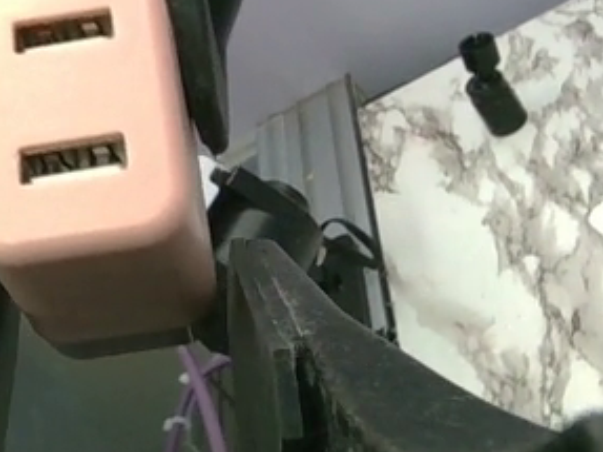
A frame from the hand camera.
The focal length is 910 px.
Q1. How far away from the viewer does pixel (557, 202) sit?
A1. Its depth is about 579 mm.

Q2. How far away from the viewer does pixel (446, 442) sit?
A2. Its depth is about 71 mm.

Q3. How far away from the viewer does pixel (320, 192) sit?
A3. Its depth is about 713 mm.

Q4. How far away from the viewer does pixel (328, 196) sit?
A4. Its depth is about 701 mm.

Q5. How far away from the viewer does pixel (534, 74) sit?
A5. Its depth is about 667 mm.

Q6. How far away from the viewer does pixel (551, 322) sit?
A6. Its depth is about 527 mm.

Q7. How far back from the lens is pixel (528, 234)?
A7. About 577 mm.

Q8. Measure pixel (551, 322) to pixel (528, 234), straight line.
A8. About 69 mm apart.

